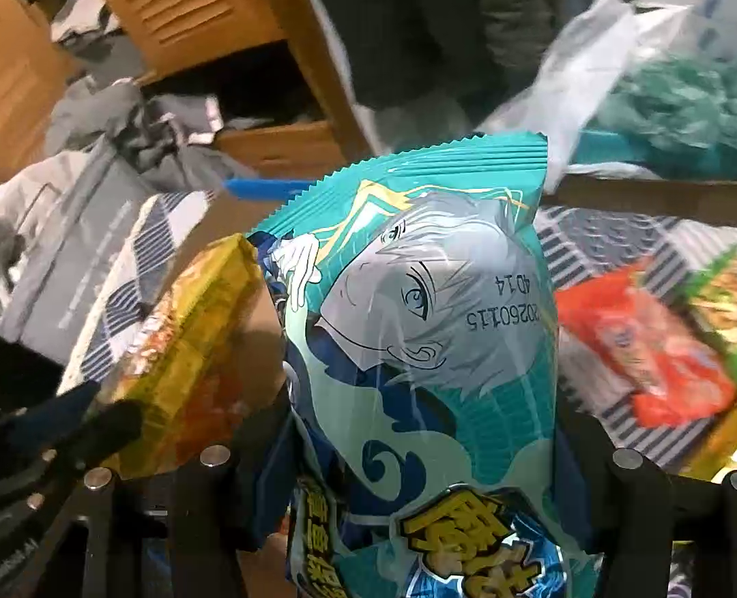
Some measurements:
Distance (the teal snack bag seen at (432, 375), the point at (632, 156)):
412 mm
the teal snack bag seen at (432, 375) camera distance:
89 mm
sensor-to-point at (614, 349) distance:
244 mm
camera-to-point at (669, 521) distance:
51 mm
